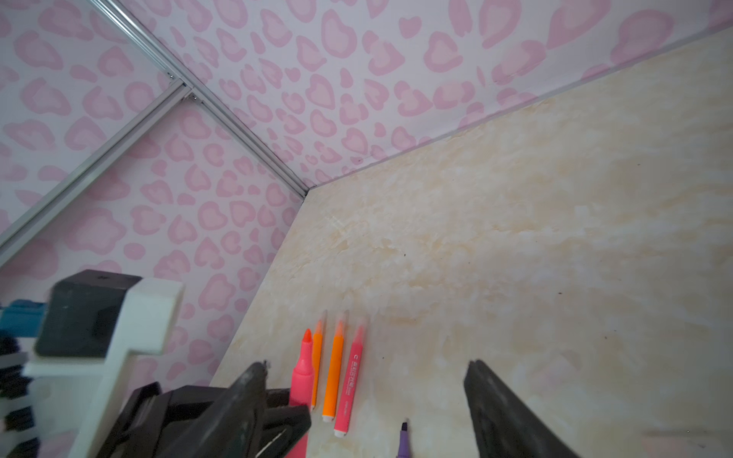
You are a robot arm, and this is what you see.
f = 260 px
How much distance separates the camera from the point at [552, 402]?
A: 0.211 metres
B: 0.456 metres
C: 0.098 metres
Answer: A
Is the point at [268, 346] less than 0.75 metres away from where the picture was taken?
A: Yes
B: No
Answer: A
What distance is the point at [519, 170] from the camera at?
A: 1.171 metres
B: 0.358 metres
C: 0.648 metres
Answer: B
